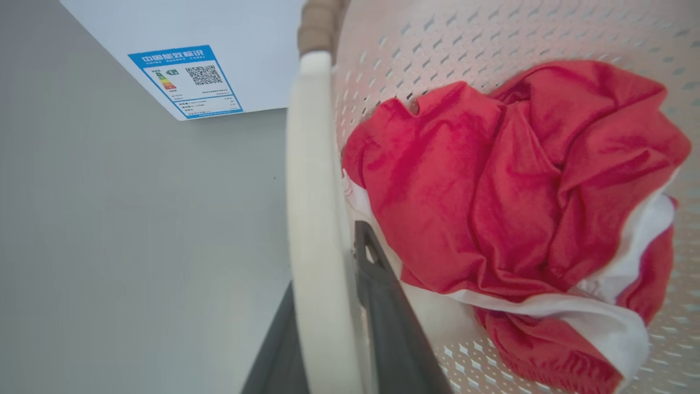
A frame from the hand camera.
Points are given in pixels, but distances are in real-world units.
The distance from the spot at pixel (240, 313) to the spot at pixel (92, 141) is 25.2 cm.
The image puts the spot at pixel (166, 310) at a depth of 26.9 cm.
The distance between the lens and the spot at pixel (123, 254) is 27.5 cm.
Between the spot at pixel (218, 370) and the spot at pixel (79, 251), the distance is 19.0 cm.
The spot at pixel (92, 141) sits 29.0 cm from the camera.
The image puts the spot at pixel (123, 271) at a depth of 27.2 cm.
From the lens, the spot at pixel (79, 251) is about 27.1 cm away.
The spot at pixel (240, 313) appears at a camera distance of 27.3 cm.
